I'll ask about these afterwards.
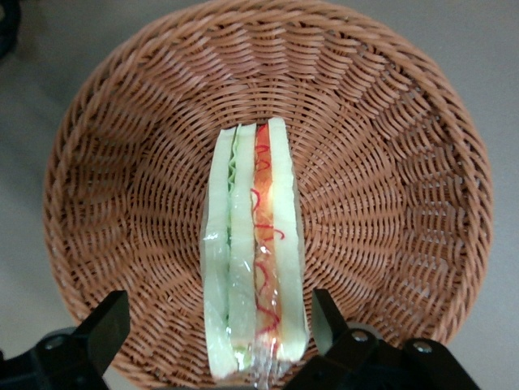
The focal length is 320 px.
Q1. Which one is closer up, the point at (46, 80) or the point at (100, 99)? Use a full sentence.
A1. Between the point at (100, 99) and the point at (46, 80), the nearer to the camera turns out to be the point at (100, 99).

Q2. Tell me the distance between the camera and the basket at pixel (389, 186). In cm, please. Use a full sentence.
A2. From where the picture was taken, the basket at pixel (389, 186) is about 23.7 cm away.

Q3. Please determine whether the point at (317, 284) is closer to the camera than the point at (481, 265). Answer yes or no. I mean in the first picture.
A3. No

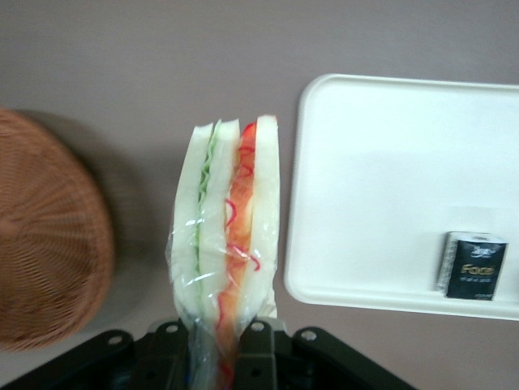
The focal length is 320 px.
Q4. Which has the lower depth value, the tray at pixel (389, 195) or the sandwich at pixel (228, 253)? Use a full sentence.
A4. Between the tray at pixel (389, 195) and the sandwich at pixel (228, 253), the one that comes first in depth is the sandwich.

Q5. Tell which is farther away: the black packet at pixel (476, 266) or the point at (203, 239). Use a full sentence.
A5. Comparing how far the black packet at pixel (476, 266) and the point at (203, 239) are from the camera, the farther is the black packet at pixel (476, 266).

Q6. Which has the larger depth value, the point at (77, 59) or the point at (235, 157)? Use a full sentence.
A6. As for the point at (77, 59) and the point at (235, 157), the farther away is the point at (77, 59).

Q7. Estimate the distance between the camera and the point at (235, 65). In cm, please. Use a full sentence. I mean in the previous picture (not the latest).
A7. By my estimate, the point at (235, 65) is 21.6 cm from the camera.

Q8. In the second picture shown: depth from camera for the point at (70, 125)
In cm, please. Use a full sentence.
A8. The depth of the point at (70, 125) is 36.1 cm.

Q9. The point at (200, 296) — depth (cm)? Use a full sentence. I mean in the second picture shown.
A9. Relative to the camera, the point at (200, 296) sits at a depth of 12.5 cm.

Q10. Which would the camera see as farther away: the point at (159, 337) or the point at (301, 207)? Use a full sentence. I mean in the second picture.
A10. Comparing how far the point at (159, 337) and the point at (301, 207) are from the camera, the farther is the point at (301, 207).

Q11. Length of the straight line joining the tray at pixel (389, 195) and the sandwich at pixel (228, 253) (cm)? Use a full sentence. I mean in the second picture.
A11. The estimated distance from the sandwich at pixel (228, 253) to the tray at pixel (389, 195) is 27.8 cm.

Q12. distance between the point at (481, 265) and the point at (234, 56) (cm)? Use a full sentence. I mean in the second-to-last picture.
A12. Between the point at (481, 265) and the point at (234, 56), the distance is 21.4 cm.

